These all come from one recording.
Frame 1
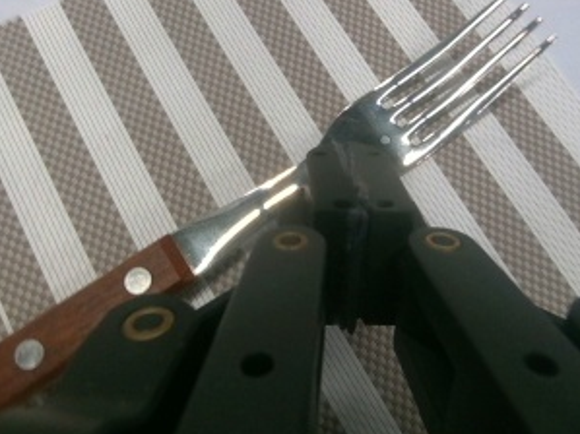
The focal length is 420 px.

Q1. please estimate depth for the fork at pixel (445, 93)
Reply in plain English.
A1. Along the camera's viewing axis, the fork at pixel (445, 93) is 4.6 inches out.

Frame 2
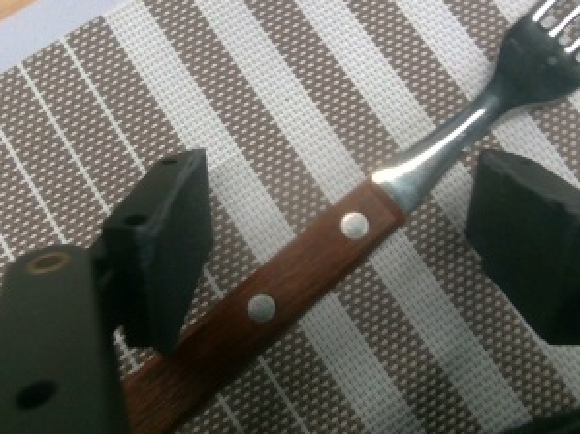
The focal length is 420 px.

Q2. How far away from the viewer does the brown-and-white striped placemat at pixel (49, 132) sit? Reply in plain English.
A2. Relative to the camera, the brown-and-white striped placemat at pixel (49, 132) sits at a depth of 4.4 inches.

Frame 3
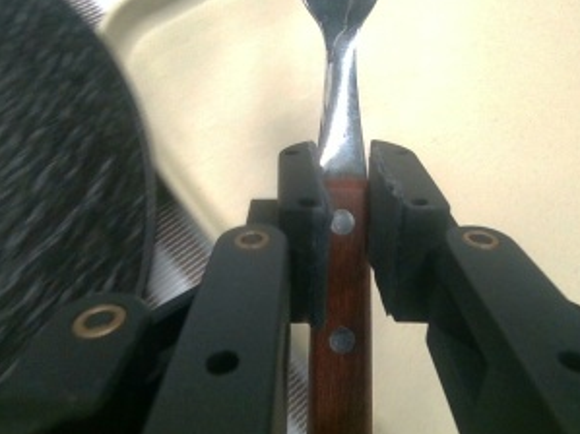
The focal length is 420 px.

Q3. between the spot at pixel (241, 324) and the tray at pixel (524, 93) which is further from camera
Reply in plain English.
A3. Between the spot at pixel (241, 324) and the tray at pixel (524, 93), the more distant from the lens is the tray at pixel (524, 93).

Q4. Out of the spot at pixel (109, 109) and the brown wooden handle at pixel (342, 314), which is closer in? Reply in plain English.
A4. Depth-wise, of the spot at pixel (109, 109) and the brown wooden handle at pixel (342, 314), the nearer is the brown wooden handle at pixel (342, 314).

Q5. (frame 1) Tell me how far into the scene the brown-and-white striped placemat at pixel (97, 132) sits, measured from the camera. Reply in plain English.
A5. Seen from the camera, the brown-and-white striped placemat at pixel (97, 132) lies at a depth of 4.6 inches.

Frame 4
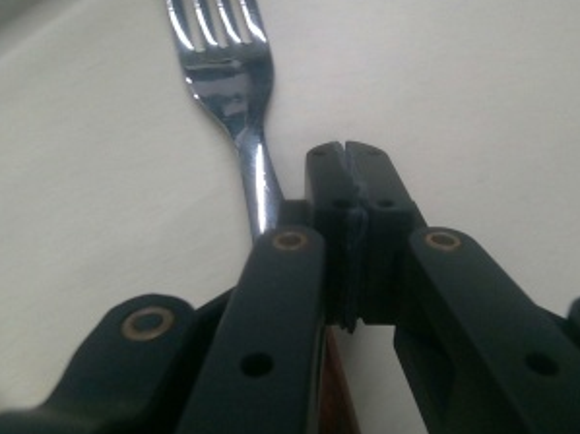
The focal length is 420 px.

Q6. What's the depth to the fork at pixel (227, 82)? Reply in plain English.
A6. The fork at pixel (227, 82) sits 4.5 inches from the camera.

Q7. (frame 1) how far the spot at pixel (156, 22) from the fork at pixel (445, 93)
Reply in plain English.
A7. The 3D distance between the spot at pixel (156, 22) and the fork at pixel (445, 93) comes to 3.4 inches.

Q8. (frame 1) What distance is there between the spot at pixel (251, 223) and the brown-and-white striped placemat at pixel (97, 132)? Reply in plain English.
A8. Straight-line distance, the spot at pixel (251, 223) to the brown-and-white striped placemat at pixel (97, 132): 2.0 inches.

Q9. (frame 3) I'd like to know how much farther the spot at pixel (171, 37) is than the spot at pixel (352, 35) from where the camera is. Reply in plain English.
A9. Measured from the camera, the spot at pixel (171, 37) sits behind the spot at pixel (352, 35) by 2.1 inches.

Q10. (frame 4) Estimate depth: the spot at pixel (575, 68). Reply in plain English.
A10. Looking through the camera, the spot at pixel (575, 68) is about 4.9 inches away.

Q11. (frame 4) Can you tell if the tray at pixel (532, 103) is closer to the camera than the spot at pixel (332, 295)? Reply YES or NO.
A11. NO.

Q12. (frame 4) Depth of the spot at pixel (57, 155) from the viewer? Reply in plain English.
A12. The estimated depth of the spot at pixel (57, 155) from the camera is 4.3 inches.

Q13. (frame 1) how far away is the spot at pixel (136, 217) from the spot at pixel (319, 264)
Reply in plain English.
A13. The spot at pixel (319, 264) and the spot at pixel (136, 217) sit about 2.3 inches from each other.

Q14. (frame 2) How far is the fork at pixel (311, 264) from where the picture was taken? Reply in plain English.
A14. The z-distance from the camera to the fork at pixel (311, 264) is 3.9 inches.

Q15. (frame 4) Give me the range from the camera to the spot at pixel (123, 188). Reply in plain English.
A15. The spot at pixel (123, 188) lies at roughly 4.3 inches from the camera.

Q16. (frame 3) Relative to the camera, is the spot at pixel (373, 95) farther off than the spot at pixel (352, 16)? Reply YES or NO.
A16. YES.

